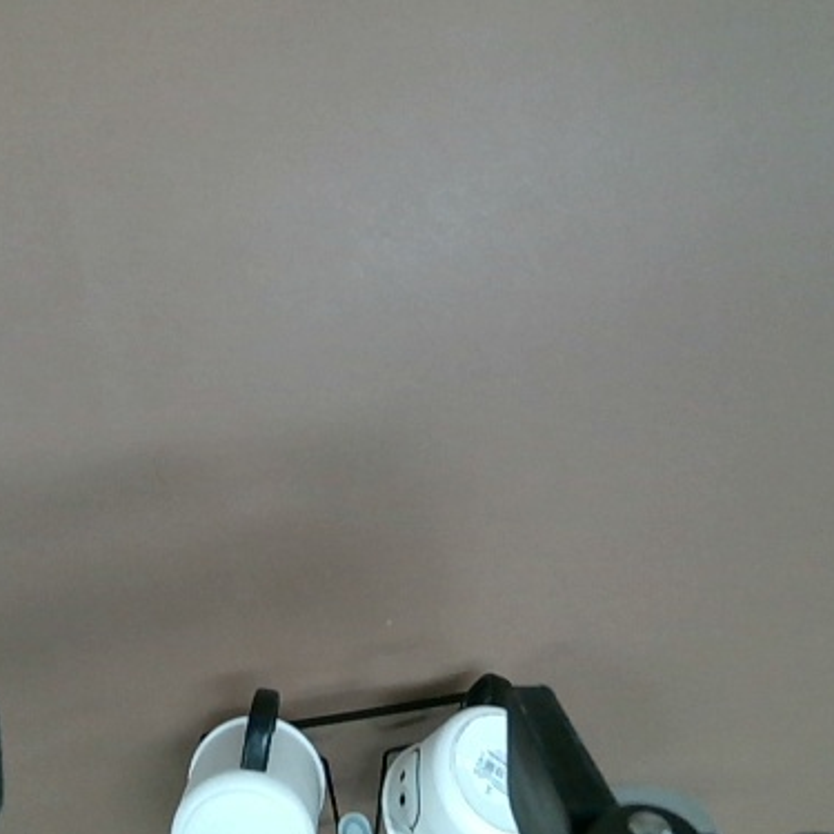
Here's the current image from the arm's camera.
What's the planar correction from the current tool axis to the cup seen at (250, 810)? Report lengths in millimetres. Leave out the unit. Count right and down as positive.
-23, 228
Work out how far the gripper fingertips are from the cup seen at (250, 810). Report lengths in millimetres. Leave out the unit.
393
